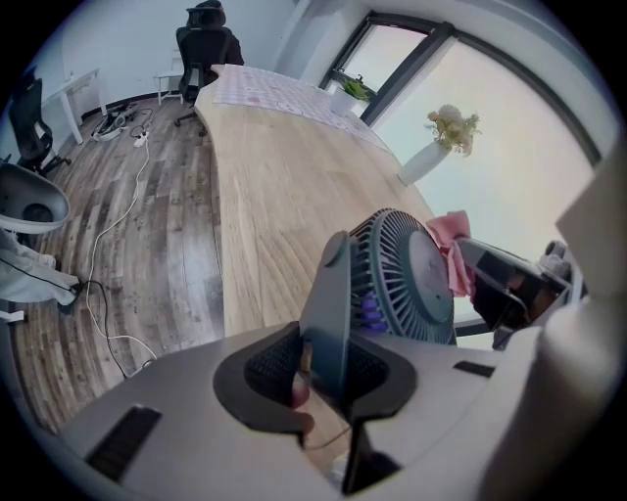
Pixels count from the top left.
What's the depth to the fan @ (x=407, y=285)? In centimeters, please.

It's about 8.9 cm away.

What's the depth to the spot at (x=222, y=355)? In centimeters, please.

It's about 5.8 cm away.

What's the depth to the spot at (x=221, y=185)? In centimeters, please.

It's about 15.3 cm away.

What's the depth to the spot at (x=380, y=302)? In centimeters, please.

It's about 8.1 cm away.

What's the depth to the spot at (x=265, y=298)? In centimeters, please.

It's about 13.0 cm away.

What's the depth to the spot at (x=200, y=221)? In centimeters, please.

It's about 82.3 cm away.

